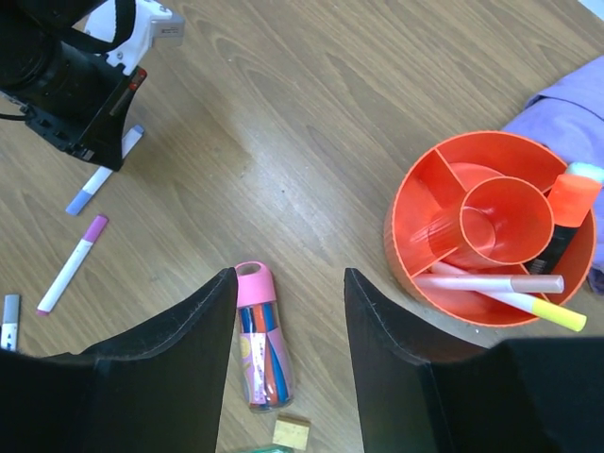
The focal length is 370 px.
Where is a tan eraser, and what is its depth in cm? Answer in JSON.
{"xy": [291, 431], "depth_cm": 34.7}
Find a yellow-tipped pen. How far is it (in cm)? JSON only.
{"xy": [528, 307], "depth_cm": 26.3}
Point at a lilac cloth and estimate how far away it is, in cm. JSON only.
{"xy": [566, 124], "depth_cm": 32.3}
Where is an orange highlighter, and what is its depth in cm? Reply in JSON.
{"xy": [566, 213], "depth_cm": 25.4}
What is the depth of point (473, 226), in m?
0.338
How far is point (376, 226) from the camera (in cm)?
37.9
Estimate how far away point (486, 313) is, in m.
0.292
